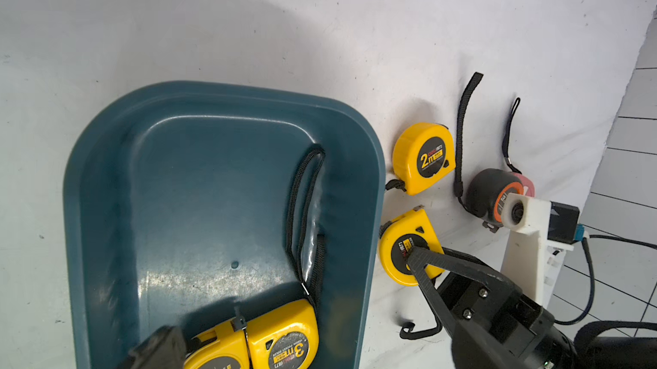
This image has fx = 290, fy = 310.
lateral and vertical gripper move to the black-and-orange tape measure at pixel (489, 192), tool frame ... right 196 millimetres; down 69 millimetres
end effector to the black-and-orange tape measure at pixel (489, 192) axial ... 201 millimetres
